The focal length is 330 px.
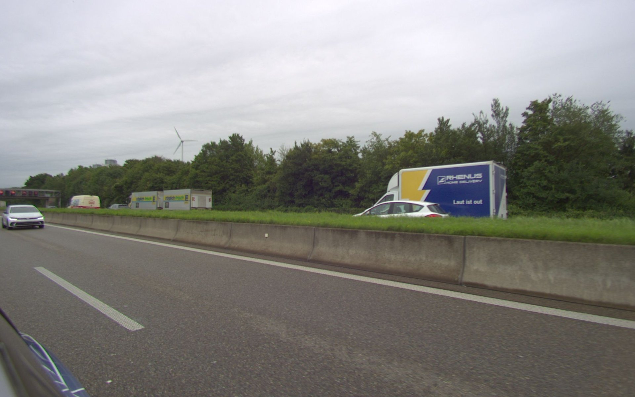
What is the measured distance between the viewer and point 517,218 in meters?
7.67

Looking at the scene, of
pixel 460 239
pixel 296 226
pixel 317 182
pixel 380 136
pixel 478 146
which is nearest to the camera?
pixel 460 239

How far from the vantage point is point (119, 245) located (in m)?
11.7

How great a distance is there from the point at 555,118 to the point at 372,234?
108 ft

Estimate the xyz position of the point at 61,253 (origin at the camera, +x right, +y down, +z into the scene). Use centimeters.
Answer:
(-767, 166, 1007)

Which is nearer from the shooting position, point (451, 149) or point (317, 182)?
point (451, 149)

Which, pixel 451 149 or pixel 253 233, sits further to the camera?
pixel 451 149

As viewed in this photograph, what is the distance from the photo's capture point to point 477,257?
5.61 metres

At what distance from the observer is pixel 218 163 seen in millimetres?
64723

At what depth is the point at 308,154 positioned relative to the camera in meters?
50.8

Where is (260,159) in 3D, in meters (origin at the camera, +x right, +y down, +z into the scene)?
(-11.47, -8.00, 72.00)

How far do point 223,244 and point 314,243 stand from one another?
3.62m

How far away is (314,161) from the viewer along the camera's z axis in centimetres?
4877

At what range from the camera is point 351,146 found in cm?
4862

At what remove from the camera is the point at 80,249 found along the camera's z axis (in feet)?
35.7

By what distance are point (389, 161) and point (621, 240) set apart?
1433 inches

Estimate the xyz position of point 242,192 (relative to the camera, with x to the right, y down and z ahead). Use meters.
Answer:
(-13.50, -0.98, 63.69)

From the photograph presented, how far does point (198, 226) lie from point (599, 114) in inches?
1269

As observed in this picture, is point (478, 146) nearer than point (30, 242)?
No

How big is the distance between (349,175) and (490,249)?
41.0 m

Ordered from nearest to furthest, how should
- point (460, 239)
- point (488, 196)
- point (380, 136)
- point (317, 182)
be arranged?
point (460, 239) → point (488, 196) → point (380, 136) → point (317, 182)

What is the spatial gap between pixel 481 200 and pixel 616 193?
981 inches

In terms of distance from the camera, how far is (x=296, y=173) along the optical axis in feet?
163
